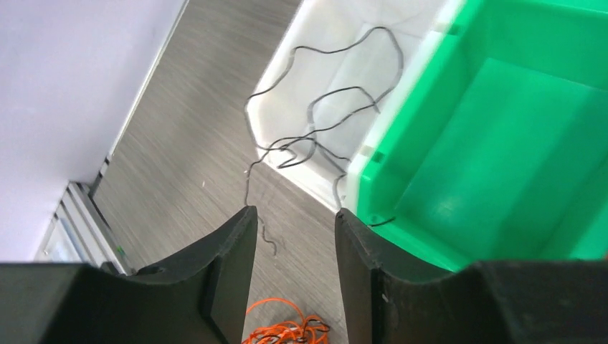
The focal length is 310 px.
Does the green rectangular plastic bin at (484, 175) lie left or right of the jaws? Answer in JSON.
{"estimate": "right"}
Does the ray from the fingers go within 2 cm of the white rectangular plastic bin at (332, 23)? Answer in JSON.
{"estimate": false}
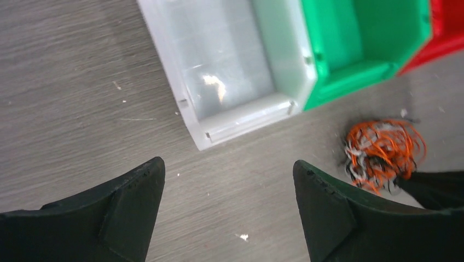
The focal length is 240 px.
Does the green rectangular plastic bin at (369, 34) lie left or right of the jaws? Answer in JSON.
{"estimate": "right"}
